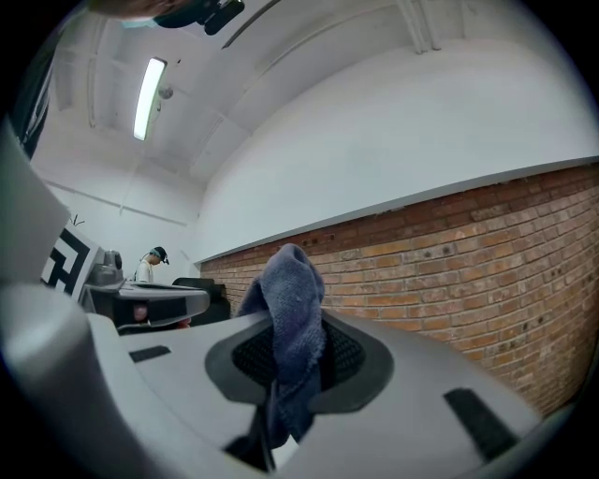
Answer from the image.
What's the distance from my viewpoint to pixel 376,166?
=> Estimated at 22 inches.
How much further from the lens than pixel 341,210 is pixel 283,174?
=> Close to 14 inches.
Depth reading at pixel 300,186?
=> Depth: 33 inches.
What's the additional depth of pixel 197,230 compared with pixel 243,319?
=> The gap is 88 inches.
How much distance separates the camera from pixel 389,308?
=> It's roughly 21 inches from the lens.
How far is pixel 341,210 located from pixel 197,230?
=> Approximately 108 inches.
